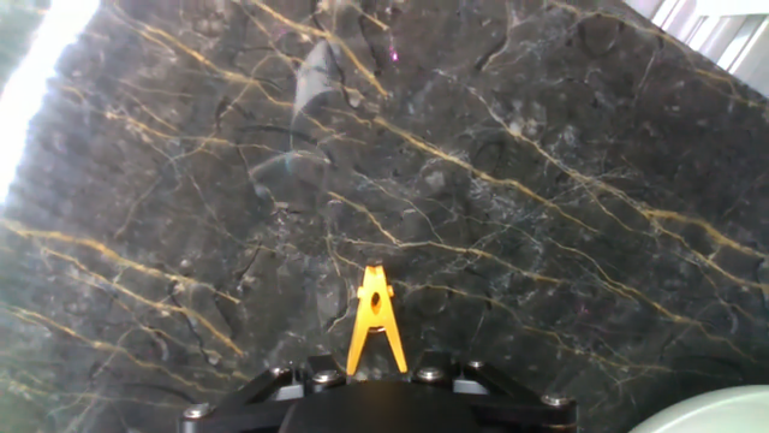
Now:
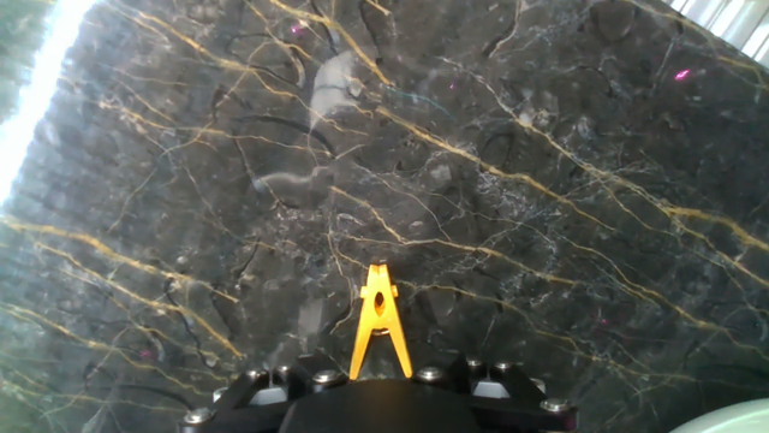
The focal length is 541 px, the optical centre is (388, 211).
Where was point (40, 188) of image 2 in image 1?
[47, 195]
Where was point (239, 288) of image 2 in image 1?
[241, 289]
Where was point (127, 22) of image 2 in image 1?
[134, 35]
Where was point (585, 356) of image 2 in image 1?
[569, 350]
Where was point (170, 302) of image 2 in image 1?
[174, 304]
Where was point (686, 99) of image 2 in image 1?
[666, 109]
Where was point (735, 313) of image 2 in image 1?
[708, 307]
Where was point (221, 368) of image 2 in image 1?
[223, 366]
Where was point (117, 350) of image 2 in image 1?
[122, 350]
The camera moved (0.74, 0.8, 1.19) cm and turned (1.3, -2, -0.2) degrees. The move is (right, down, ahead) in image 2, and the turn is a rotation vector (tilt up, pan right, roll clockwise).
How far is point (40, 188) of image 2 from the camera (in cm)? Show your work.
Same point in image 1: (47, 195)
Lens distortion: small
Corrected for the turn = (47, 195) rotated by (-1.3, 2, 0.2) degrees = (73, 206)
Disparity in x = 73 − 40 = 33 px
Pixels from centre = 73 − 388 = -315 px
Depth = (focal length × move right − pixels from centre × move ahead) / disparity = (541 × 0.74 − (-315) × 1.19) / 33 = (400.34 − (-374.85)) / 33 = 775.19 / 33 = 23.5 cm
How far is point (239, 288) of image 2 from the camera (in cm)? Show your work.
Same point in image 1: (241, 289)
Lens distortion: small
Corrected for the turn = (241, 289) rotated by (-1.3, 2, 0.2) degrees = (260, 300)
Disparity in x = 260 − 239 = 21 px
Pixels from centre = 260 − 388 = -128 px
Depth = (focal length × move right − pixels from centre × move ahead) / disparity = (541 × 0.74 − (-128) × 1.19) / 21 = (400.34 − (-152.32)) / 21 = 552.66 / 21 = 26.3 cm
